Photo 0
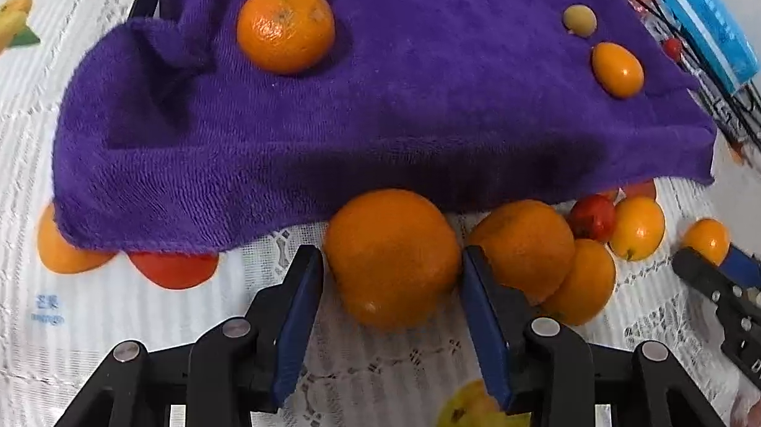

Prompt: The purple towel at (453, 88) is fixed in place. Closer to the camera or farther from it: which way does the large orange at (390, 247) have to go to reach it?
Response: farther

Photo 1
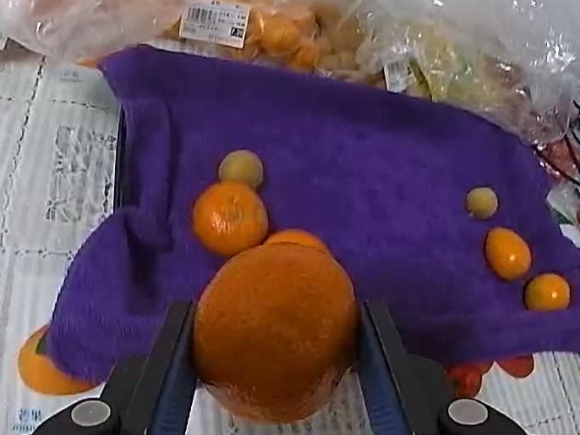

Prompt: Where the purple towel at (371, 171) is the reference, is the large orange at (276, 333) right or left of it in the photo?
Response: left

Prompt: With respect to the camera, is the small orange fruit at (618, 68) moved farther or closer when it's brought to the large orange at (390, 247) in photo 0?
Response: closer

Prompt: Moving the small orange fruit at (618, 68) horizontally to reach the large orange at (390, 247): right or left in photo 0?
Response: left

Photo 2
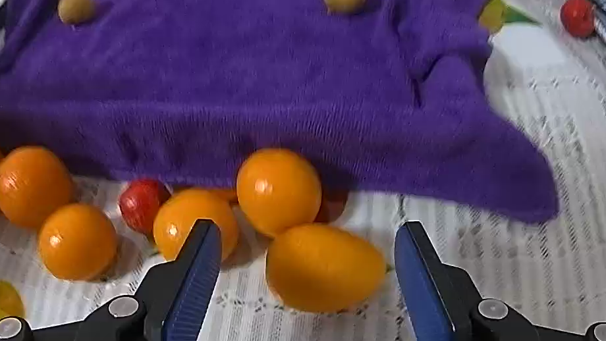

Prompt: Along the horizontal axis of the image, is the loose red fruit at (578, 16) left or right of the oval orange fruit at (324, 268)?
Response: right

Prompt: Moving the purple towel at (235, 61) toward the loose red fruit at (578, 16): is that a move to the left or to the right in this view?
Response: right

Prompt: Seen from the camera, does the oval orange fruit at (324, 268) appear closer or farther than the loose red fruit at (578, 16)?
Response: closer

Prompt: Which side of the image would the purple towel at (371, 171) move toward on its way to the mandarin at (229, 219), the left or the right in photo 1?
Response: left

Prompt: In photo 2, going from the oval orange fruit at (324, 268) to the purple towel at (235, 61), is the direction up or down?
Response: up

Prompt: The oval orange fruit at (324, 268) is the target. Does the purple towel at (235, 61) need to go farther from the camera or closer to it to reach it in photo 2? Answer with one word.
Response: closer

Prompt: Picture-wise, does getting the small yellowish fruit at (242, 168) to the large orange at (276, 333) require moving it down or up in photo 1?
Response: down

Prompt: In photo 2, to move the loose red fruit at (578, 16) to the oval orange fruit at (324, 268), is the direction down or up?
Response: down

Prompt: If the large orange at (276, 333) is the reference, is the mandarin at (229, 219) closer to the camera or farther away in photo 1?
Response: farther

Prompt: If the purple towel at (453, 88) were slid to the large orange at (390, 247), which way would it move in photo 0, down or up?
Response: down

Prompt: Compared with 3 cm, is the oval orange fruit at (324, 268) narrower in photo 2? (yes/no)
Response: no

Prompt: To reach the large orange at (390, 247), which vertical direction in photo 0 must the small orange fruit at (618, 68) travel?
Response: down

